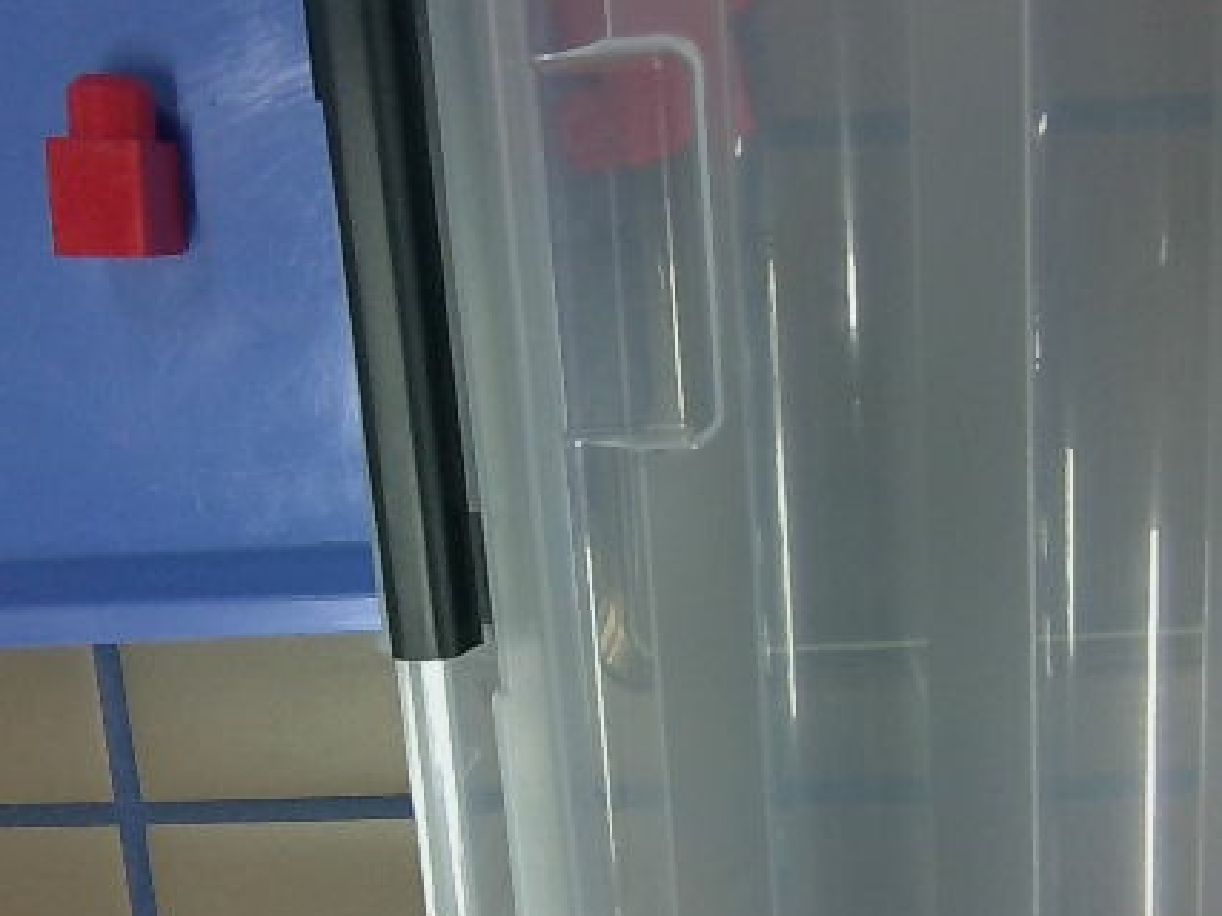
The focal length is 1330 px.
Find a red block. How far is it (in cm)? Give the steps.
Position in the image: (115, 178)
Endpoints: (115, 75), (115, 256)
Apparent span = 256 - 75 = 181 px
Physical span ≈ 5.8 cm
Distance from the camera = focal length × physical span / apparent span = 1330 × 5.8 / 181 = 42.6 cm
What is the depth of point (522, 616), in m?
0.301
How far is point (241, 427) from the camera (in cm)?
46.8
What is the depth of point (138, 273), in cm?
45.7
